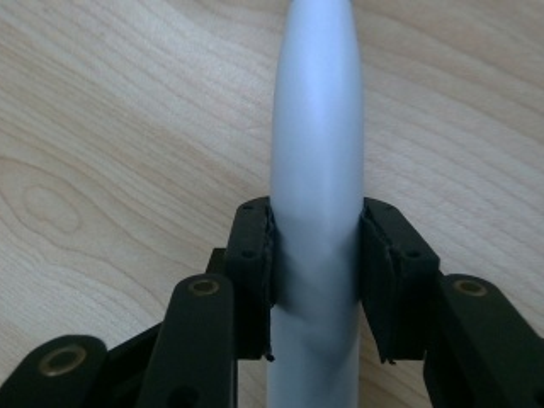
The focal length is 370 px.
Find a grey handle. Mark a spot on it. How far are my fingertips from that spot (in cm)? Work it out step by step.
Where the fingertips would meet: pixel (310, 225), depth ≈ 11.2 cm
Grey handle: pixel (317, 128), depth ≈ 8.7 cm
Forward = object depth - fingertip depth = 8.7 - 11.2 = -2.5 cm
Right of the fingertips ≈ 0.0 cm
Down from the fingertips ≈ -2.4 cm
Total distance = √(forward² + right² + down²) = √((-2.5)² + 0.0² + (-2.4)²) = 3.5 cm
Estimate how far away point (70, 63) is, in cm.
13.2
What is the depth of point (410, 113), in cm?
12.1
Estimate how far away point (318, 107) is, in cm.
8.7
